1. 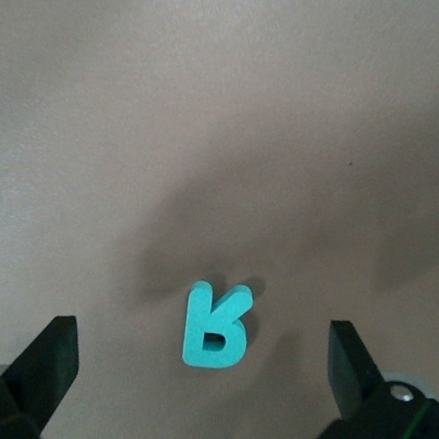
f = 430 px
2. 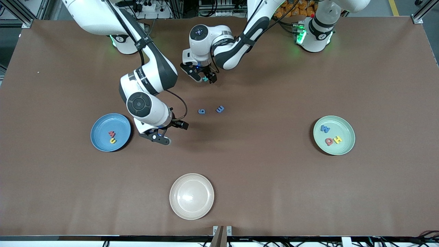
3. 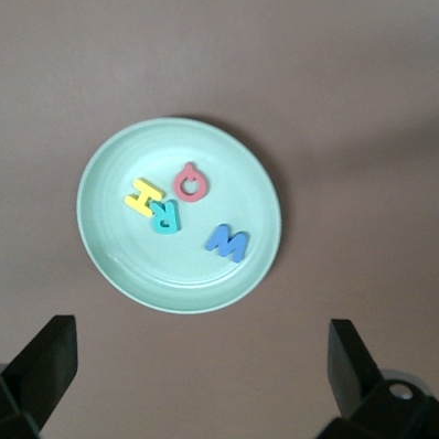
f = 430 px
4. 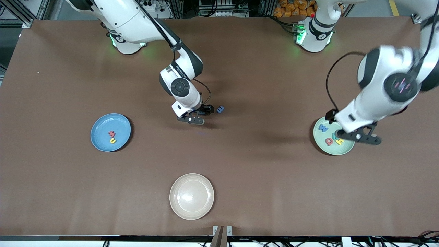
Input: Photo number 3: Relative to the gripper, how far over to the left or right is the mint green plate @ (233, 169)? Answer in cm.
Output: right 1.2 cm
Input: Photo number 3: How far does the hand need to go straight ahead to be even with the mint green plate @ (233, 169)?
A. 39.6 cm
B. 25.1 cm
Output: B.
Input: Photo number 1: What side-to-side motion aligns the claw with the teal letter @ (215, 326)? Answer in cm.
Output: right 0.4 cm
